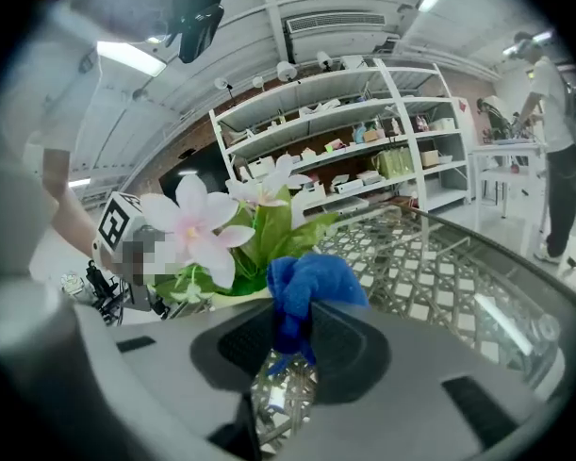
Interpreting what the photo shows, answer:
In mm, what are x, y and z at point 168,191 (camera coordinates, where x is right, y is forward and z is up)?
(-1758, 1700, 562)

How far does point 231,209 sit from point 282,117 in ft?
5.416

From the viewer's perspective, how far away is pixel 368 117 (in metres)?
1.395

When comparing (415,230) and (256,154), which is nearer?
(415,230)

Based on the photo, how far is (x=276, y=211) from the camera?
0.134 meters

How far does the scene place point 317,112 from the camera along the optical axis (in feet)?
4.023

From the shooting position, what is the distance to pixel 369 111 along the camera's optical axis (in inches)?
47.20

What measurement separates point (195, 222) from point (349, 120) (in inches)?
81.12

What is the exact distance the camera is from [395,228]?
0.980 ft

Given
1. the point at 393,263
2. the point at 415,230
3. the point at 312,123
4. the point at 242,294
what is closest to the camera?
the point at 242,294

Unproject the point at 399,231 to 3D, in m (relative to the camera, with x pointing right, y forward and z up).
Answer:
(0.259, 0.281, -0.003)

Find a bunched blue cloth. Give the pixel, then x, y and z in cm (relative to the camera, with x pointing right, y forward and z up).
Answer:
(309, 279), at (1.5, 9.8, -3.5)

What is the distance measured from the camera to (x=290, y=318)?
0.094 metres

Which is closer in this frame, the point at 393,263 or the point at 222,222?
the point at 222,222

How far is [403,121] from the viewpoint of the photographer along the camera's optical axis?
1006mm

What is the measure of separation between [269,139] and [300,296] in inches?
67.02

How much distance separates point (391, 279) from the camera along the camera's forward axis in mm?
176
